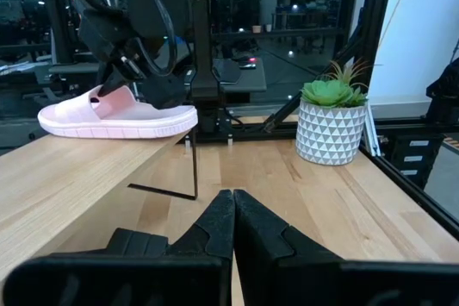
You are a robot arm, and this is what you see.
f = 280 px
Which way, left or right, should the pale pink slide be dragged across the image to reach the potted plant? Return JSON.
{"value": "right"}
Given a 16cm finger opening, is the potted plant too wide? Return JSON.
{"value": false}
